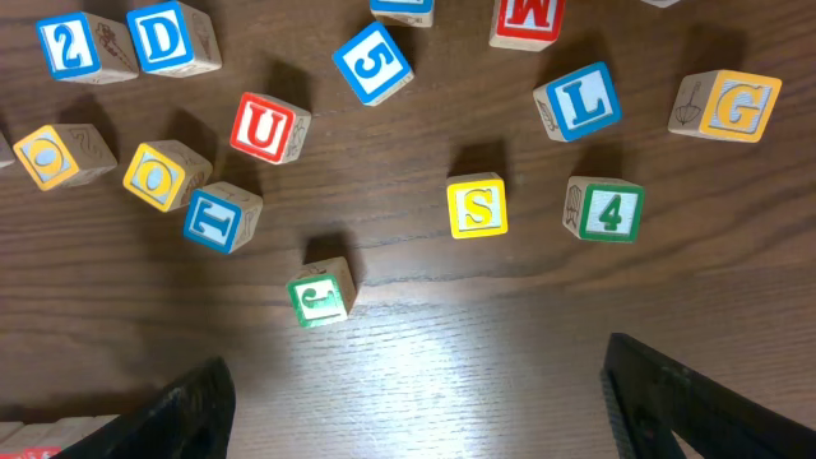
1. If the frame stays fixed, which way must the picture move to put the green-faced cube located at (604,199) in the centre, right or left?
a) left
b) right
a
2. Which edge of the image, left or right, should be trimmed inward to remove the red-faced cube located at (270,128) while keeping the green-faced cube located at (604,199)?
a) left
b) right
a
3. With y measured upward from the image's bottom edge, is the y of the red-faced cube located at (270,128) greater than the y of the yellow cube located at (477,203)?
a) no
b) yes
b
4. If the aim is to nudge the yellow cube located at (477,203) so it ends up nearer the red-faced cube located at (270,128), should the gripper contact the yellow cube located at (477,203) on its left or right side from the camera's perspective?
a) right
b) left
a
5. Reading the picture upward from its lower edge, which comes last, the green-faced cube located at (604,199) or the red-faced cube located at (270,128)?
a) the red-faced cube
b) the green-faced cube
a
